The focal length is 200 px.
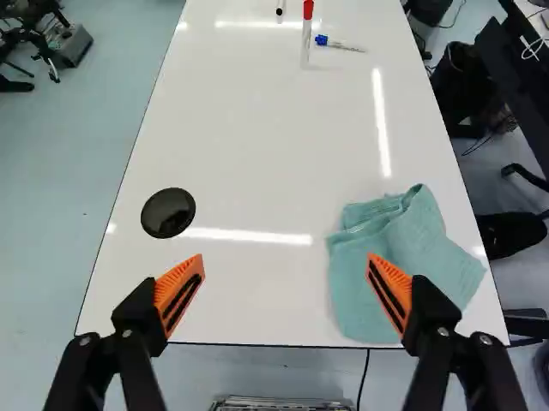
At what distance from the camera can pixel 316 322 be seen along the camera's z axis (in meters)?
0.281

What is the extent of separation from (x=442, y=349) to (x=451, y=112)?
1608 millimetres

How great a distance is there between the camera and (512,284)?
3.353 feet

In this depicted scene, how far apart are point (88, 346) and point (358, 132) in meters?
0.441

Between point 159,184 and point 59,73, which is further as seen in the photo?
point 59,73

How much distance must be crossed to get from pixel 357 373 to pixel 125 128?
6.342 ft

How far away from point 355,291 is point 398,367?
0.963m

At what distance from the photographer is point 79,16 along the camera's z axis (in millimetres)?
1845

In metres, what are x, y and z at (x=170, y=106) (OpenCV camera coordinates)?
(-0.232, -0.222, 0.420)

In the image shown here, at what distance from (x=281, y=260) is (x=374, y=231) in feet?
0.464

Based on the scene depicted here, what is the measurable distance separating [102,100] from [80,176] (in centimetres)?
62.7

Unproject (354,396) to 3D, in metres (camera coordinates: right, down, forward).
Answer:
(0.312, 0.792, 0.868)

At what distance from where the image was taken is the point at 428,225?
0.261 meters

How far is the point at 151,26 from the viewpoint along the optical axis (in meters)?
1.727

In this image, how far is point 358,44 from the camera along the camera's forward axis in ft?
1.575

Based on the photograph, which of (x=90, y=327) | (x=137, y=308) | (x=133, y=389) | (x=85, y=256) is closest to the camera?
(x=133, y=389)

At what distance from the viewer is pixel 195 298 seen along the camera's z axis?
0.293 m

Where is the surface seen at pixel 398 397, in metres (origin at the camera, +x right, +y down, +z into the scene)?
(0.506, 0.805, 0.870)

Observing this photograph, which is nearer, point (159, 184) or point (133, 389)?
point (133, 389)

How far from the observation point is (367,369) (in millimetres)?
907

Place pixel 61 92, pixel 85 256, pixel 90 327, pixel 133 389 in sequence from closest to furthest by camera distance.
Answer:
pixel 133 389
pixel 90 327
pixel 85 256
pixel 61 92

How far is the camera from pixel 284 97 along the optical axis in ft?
1.393

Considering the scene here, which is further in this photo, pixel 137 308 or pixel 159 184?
pixel 159 184
